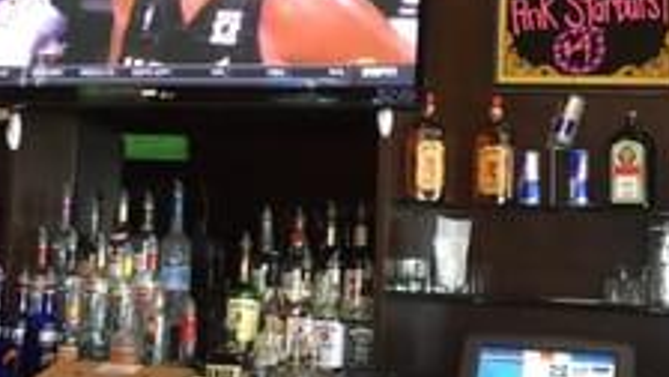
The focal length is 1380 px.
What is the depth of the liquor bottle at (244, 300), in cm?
332.0
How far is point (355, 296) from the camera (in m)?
3.314
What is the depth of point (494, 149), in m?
3.297
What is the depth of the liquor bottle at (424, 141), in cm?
333.8
